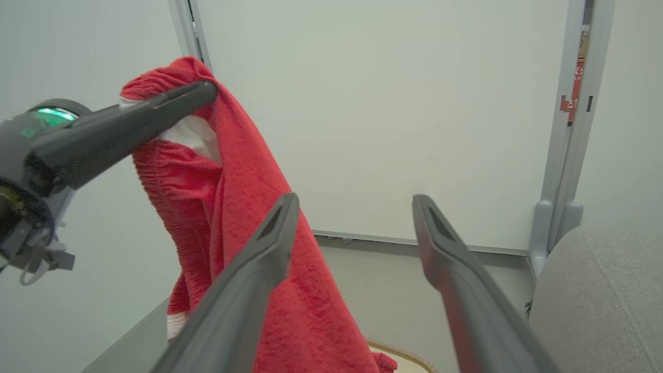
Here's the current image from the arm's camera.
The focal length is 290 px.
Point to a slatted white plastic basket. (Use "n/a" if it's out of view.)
n/a
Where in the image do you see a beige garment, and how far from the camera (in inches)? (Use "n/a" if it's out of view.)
n/a
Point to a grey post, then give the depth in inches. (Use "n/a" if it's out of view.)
x=555, y=220, 27.3 inches
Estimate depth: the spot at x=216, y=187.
Approx. 6.0 inches.
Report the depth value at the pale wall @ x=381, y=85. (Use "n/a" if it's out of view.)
Approx. 28.9 inches.
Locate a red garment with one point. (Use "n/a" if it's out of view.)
x=246, y=191
